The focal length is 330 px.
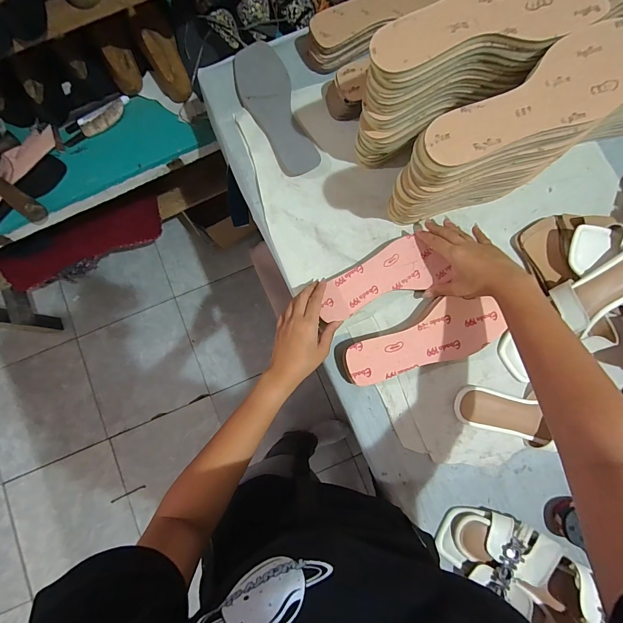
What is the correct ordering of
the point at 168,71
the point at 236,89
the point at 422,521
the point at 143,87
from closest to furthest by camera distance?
the point at 422,521 → the point at 236,89 → the point at 168,71 → the point at 143,87

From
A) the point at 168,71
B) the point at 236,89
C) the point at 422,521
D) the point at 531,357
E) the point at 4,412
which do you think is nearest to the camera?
the point at 531,357

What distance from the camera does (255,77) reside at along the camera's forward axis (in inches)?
20.72

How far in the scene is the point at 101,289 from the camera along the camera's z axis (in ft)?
4.16

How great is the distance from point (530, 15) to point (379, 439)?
1.661ft

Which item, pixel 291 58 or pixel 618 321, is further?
pixel 291 58

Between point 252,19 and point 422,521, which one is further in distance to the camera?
point 252,19

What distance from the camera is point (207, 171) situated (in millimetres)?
1089

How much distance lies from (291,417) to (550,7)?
46.10 inches

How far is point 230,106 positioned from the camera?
53.6cm

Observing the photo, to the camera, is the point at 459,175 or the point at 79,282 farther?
the point at 79,282

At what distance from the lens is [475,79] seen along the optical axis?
1.258ft

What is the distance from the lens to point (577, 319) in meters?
0.43

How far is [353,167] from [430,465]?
0.46 metres

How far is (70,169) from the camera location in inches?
26.89

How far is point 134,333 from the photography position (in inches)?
49.09

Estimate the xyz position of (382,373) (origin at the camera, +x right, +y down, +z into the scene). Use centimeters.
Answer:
(9.7, 8.4, 44.3)

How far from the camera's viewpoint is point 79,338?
4.031 ft

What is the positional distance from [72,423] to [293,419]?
79.9 cm

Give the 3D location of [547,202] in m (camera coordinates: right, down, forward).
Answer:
(0.371, -0.172, 0.514)

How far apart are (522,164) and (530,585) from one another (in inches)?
19.73

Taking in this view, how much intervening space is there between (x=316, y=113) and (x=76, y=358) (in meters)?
1.24

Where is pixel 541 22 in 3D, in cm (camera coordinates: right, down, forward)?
(22.6, -28.5, 32.2)
